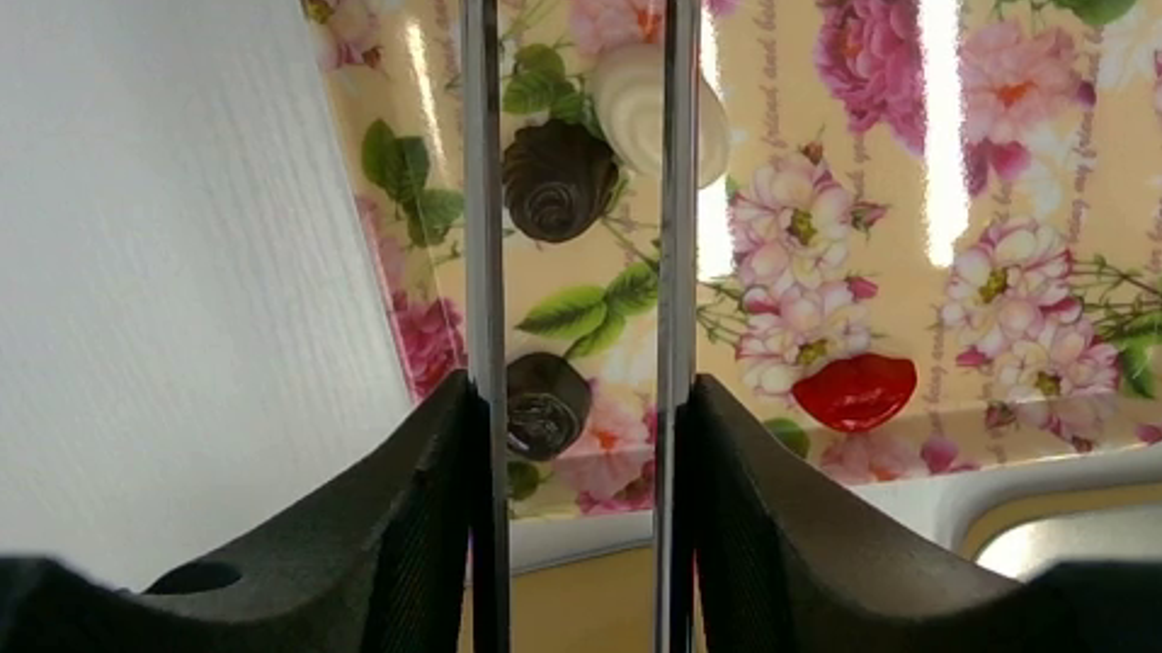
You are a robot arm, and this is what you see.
Query: If a crop mistakenly cut the part of the tray at (x=995, y=81) out of the photo, which half was removed, left or right? Return JSON.
Result: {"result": "right"}
Query: Of the two sideways gaps around the red sweet at (x=859, y=392), is the gap to the left border the larger one? Return JSON.
Result: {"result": "yes"}
Query: If you cropped inward from the right edge of this photo, which would be cut off first, the red sweet at (x=859, y=392) or the dark swirl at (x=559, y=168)? Return JSON.
Result: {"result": "the red sweet"}
Query: After turning this image 90 degrees to the left, is the tray at (x=995, y=81) in the top or bottom half? Return JSON.
Result: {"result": "top"}
